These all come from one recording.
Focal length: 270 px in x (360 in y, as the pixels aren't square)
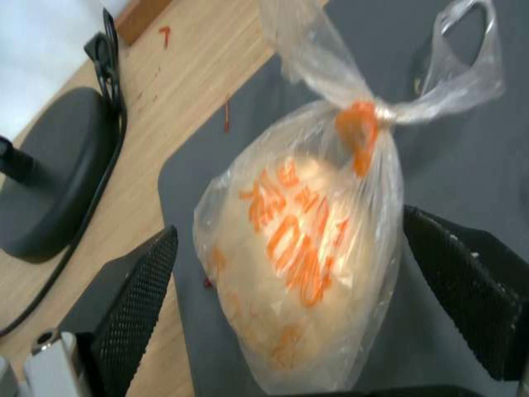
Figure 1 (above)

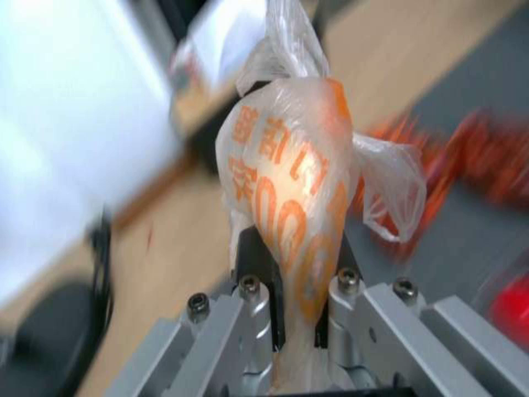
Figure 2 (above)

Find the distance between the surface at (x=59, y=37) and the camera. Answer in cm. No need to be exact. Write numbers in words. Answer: Thirty-one centimetres.
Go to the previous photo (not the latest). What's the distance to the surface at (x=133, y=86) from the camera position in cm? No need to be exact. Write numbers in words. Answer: Thirty-one centimetres.
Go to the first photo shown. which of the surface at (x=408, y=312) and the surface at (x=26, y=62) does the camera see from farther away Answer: The surface at (x=26, y=62).
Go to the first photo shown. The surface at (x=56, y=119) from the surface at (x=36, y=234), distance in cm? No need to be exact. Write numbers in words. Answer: Eleven centimetres.
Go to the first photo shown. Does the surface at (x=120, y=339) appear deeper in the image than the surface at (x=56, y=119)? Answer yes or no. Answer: No.
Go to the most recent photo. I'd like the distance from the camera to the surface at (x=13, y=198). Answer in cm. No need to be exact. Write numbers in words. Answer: Thirty-seven centimetres.
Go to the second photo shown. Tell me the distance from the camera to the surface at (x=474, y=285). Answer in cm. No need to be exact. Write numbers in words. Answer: Twenty-two centimetres.
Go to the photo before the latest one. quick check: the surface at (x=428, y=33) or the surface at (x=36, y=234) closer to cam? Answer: The surface at (x=428, y=33).
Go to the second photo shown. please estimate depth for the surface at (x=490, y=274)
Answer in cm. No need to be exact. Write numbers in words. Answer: Twenty-one centimetres.
